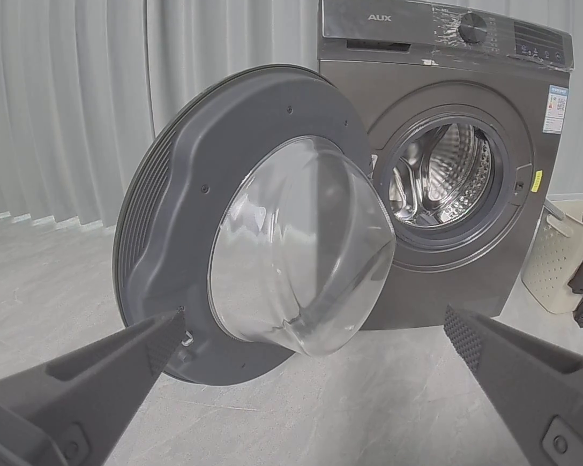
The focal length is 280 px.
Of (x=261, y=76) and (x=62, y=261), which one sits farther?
(x=62, y=261)

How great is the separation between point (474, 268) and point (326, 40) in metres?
0.654

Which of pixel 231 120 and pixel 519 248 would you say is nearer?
pixel 231 120

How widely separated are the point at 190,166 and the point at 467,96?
0.529 meters

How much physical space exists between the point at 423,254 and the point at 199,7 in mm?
1074

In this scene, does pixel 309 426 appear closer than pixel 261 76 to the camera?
No

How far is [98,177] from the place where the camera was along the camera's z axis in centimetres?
112.0

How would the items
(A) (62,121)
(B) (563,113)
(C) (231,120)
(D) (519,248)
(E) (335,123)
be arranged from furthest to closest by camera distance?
(A) (62,121) > (D) (519,248) > (B) (563,113) > (E) (335,123) > (C) (231,120)

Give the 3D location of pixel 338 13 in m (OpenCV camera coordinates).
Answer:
(0.081, -0.381, 0.386)

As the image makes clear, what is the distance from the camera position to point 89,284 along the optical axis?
959 millimetres

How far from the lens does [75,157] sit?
3.578 feet

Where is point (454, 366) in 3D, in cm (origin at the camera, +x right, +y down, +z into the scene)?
(42.5, 37.9, 66.8)

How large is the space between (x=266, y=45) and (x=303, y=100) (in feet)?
2.577

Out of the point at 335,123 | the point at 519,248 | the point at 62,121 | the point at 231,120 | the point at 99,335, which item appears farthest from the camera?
the point at 62,121

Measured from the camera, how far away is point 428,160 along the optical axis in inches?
23.28

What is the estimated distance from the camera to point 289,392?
0.658m

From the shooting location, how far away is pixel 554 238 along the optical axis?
2.266 ft

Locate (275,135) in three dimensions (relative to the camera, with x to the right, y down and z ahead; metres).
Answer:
(-0.018, -0.103, 0.284)

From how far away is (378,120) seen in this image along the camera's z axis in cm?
48.6

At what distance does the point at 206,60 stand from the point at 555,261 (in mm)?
1413

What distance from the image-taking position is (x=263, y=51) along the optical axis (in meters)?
0.872

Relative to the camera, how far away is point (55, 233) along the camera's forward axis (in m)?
1.240

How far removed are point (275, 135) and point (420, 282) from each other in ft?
1.886
